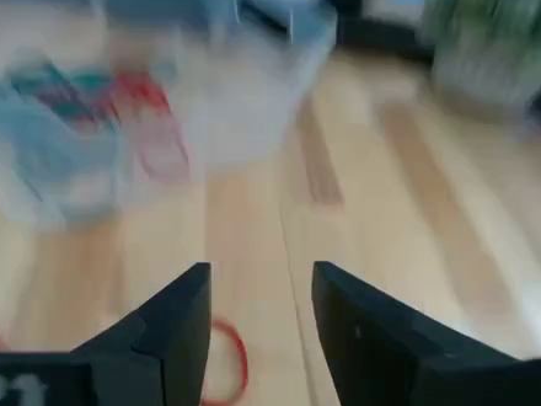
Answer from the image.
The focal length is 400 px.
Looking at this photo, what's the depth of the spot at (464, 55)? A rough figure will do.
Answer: About 35 centimetres
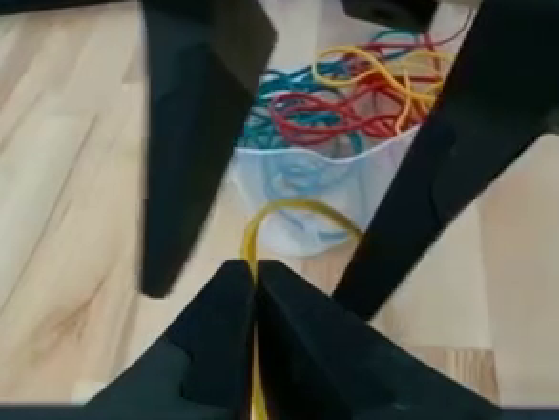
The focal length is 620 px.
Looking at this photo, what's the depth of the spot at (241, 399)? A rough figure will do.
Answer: About 6 centimetres
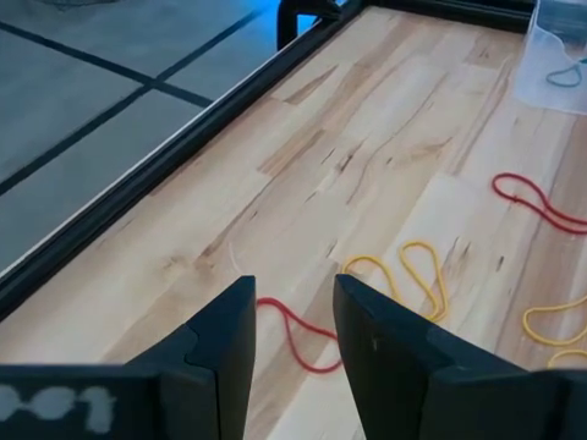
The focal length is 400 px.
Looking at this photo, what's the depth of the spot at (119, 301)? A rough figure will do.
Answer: About 31 centimetres
